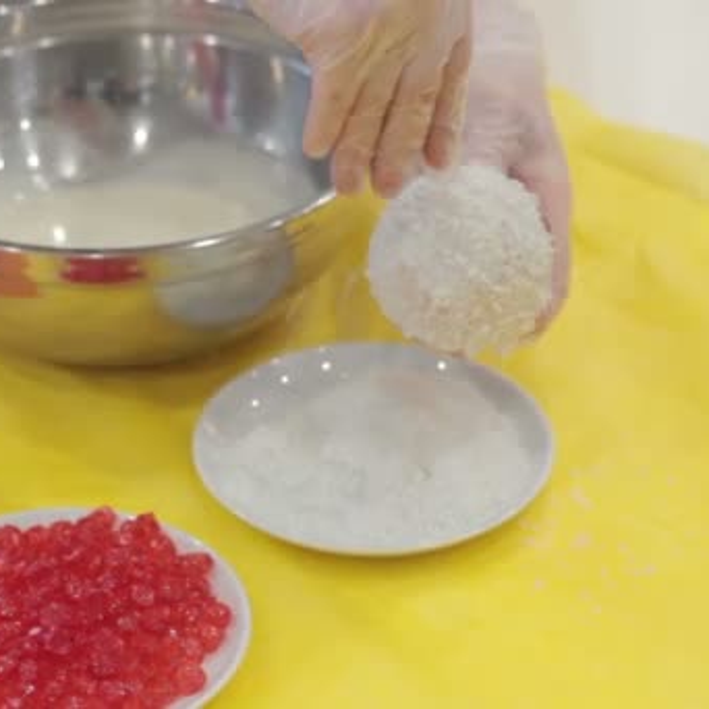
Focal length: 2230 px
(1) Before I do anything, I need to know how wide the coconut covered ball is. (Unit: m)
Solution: 0.077
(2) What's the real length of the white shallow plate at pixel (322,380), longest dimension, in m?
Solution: 0.159
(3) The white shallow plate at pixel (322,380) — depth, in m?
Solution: 1.014
